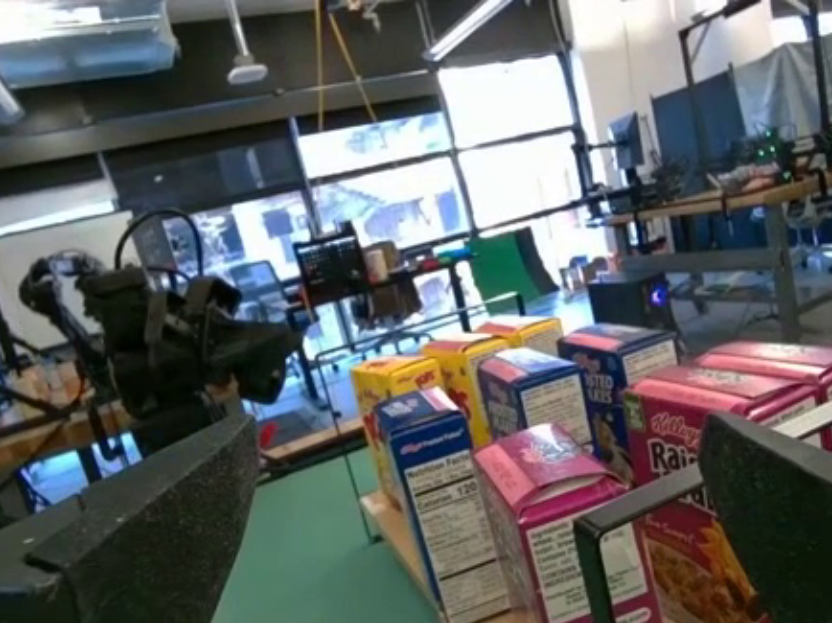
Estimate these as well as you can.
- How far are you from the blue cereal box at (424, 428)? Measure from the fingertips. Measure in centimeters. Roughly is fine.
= 23
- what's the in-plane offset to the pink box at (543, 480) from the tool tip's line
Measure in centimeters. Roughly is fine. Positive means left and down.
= [-2, 7]
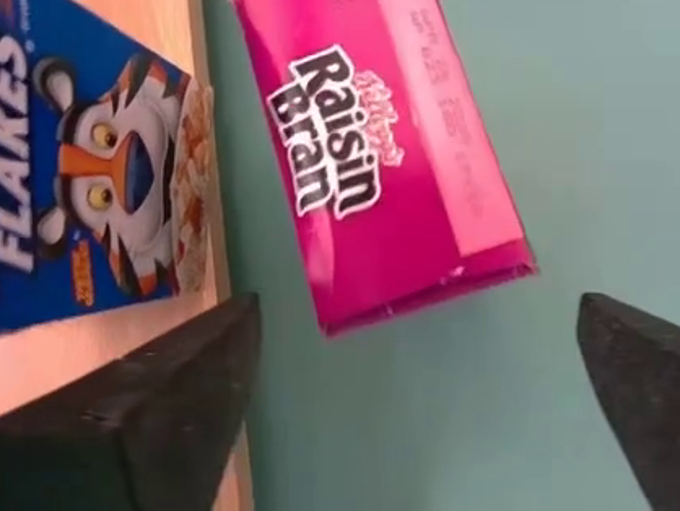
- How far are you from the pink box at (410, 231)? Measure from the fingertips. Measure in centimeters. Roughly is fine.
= 2
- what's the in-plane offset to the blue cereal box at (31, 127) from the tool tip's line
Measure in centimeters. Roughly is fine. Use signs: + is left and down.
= [8, -4]
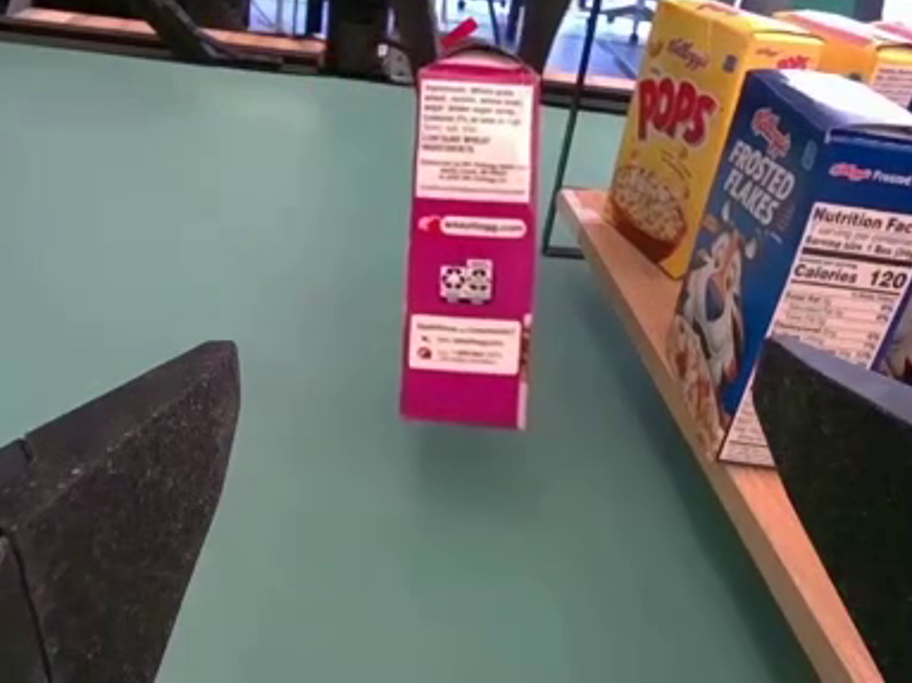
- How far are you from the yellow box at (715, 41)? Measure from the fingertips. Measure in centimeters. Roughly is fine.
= 29
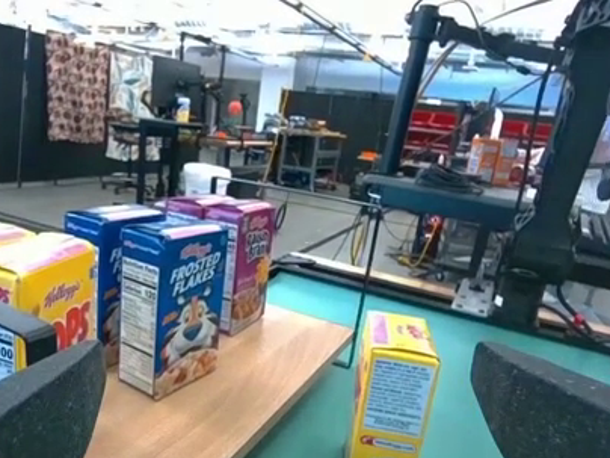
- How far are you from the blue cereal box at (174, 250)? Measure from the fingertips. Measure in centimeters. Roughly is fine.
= 23
